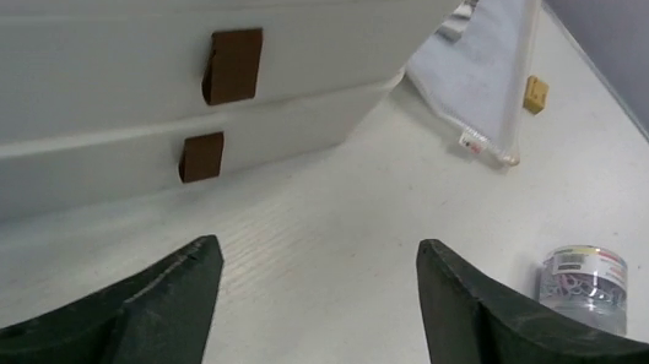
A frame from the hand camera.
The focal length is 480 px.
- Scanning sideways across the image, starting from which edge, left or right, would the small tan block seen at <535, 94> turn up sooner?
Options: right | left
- right
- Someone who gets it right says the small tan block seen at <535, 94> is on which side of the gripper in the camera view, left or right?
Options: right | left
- right
